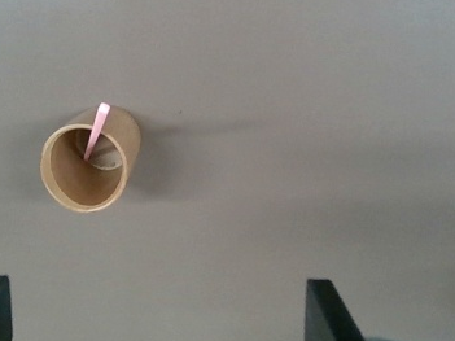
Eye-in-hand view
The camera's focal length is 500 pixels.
how far from the pale pink chopstick are the gripper tips right now
Answer:
Roughly 8.6 in
How much does the wrist need to advance for the fingertips to be even with the tan-brown holder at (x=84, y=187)?
Answer:
Roughly 13.1 in
distance left right from fingers to the tan-brown holder?
Answer:
Left by 3.8 in
